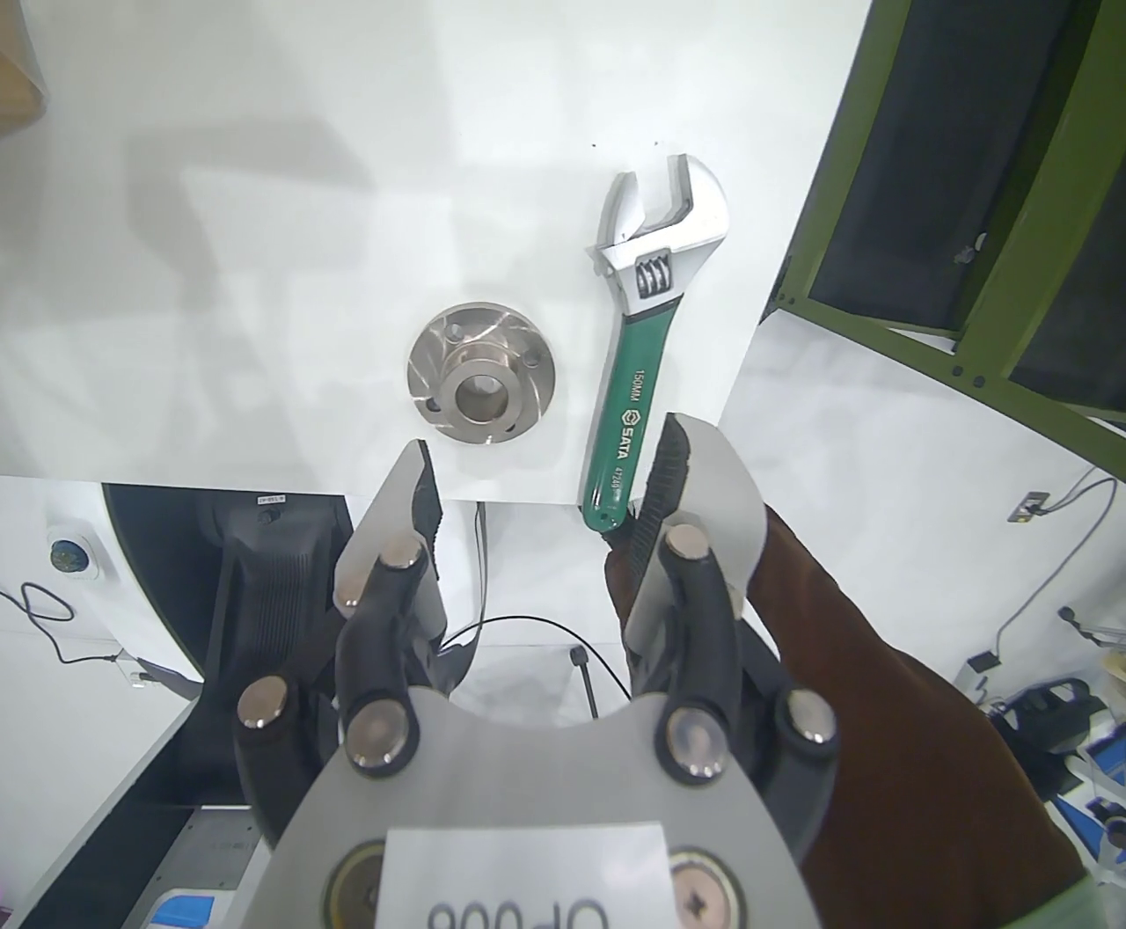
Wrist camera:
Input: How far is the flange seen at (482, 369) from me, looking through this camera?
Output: That's 144 millimetres.
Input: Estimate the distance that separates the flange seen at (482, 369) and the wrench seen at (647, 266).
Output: 67 millimetres
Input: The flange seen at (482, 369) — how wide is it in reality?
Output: I'd put it at 55 millimetres.
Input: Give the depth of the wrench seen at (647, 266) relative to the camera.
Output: About 143 millimetres.
